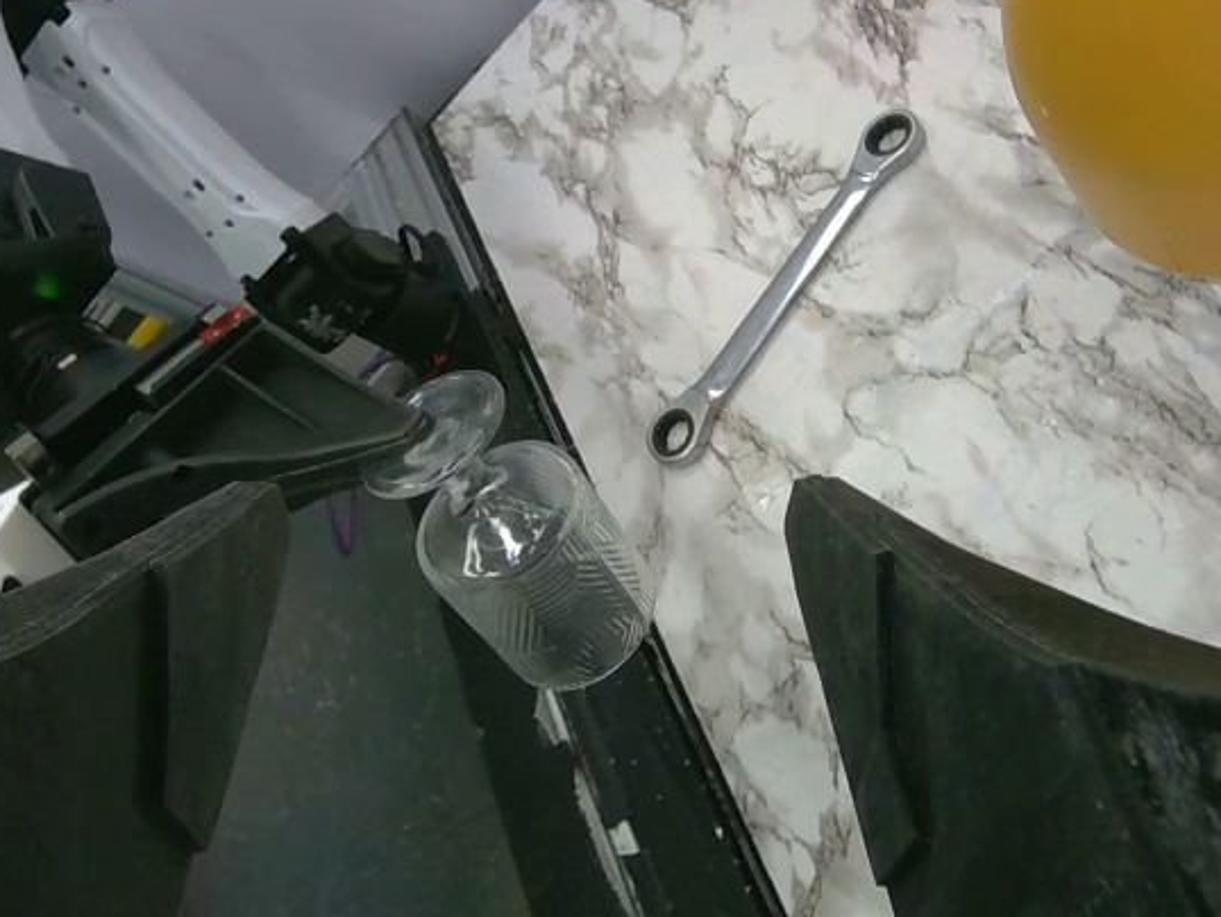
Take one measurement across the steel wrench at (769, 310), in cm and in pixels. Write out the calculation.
Real size ≈ 23.0 cm
Edges: (661, 459), (911, 116)
Size in pixels = √((911 - 661)² + (459 - 116)²) = 424 px
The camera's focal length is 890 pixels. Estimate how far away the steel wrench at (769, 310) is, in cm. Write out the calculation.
Distance = focal length × real size / size in pixels = 890 × 23.0 / 424 = 48.3 cm
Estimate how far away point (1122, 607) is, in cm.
34.2
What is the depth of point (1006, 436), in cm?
39.3
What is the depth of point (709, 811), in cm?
42.2
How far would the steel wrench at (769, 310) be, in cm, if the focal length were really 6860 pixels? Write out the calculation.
Distance = focal length × real size / size in pixels = 6860 × 23.0 / 424 = 372.1 cm
